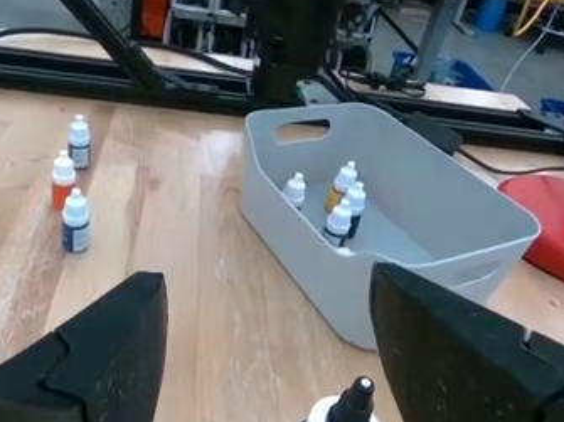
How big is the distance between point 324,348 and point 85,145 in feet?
0.865

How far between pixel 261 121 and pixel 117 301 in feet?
1.180

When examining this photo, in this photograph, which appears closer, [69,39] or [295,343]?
[295,343]

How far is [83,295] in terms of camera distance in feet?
1.136

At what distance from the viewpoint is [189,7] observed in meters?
2.354

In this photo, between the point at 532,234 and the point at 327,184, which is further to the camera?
the point at 327,184

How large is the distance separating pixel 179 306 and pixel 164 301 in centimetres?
27.2

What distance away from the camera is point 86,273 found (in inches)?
14.32

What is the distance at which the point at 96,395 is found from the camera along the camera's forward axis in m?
0.059

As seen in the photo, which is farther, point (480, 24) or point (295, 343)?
point (480, 24)

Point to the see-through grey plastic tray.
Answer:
(468, 249)

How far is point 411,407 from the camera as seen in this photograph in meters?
0.093

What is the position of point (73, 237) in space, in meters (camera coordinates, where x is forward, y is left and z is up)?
(0.369, 0.147, -0.019)

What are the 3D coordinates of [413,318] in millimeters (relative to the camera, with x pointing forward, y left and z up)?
(91, -21, -17)

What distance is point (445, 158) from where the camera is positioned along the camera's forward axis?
43.1 cm

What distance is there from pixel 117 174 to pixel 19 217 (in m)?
0.099

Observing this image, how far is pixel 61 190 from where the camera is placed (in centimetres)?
40.4

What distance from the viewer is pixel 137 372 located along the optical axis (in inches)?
3.02
